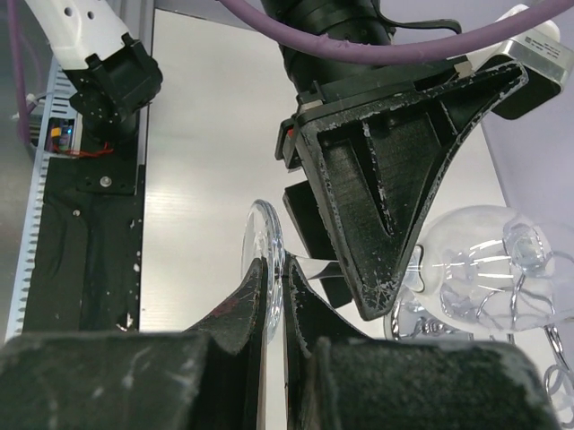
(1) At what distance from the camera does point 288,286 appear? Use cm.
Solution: 10.9
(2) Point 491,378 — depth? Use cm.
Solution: 3.2
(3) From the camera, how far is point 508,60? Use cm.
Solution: 18.3
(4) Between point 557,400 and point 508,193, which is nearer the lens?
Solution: point 557,400
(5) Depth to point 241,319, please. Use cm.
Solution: 8.4
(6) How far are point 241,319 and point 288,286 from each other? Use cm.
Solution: 2.8
